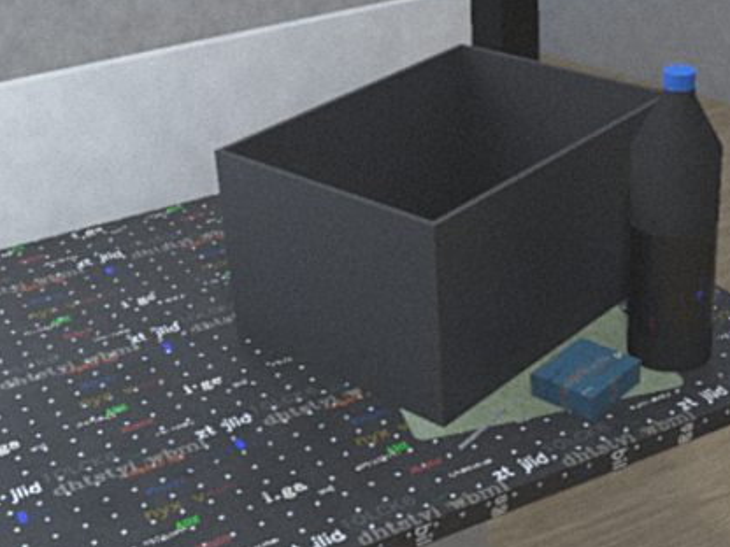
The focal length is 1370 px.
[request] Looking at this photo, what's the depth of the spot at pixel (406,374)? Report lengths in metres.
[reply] Somewhere near 1.35 m.
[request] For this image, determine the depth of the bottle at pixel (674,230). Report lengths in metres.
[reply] Somewhere near 1.32 m.
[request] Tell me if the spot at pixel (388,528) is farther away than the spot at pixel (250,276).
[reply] no
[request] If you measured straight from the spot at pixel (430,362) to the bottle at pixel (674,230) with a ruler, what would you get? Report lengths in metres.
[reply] Best guess: 0.27 m.
